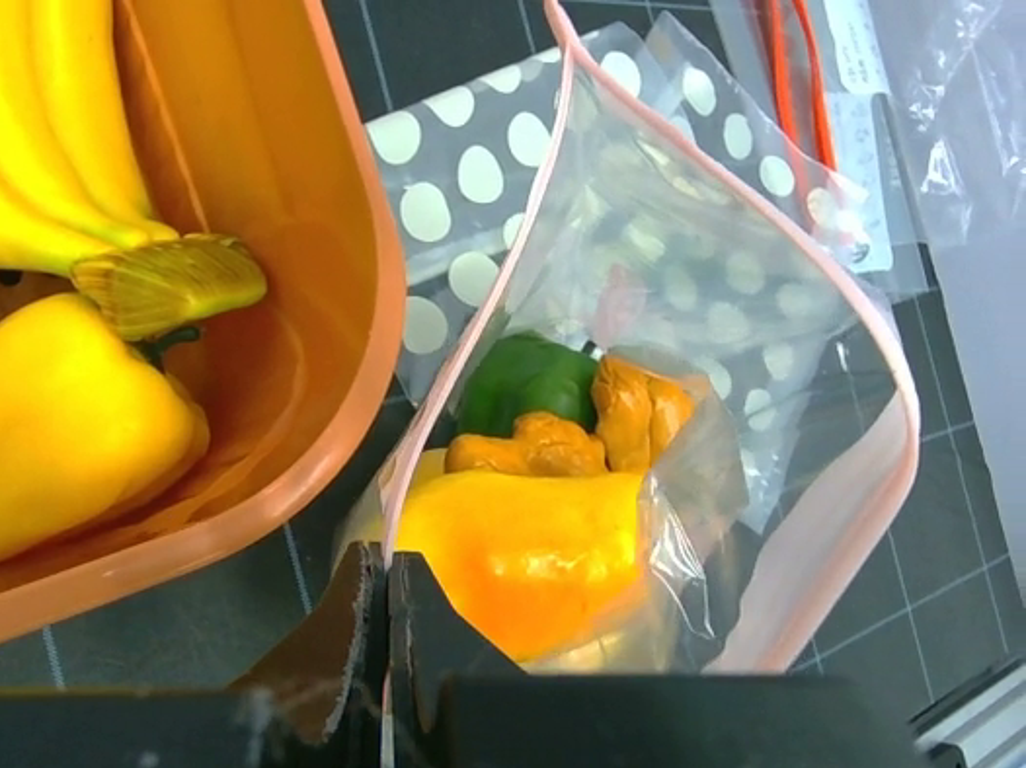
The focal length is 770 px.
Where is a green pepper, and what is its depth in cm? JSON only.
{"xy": [529, 371], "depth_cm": 32.1}
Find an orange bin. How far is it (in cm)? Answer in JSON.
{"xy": [248, 131], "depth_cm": 22.9}
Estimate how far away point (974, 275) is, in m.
0.61
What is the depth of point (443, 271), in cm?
37.8
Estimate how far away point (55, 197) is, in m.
0.24
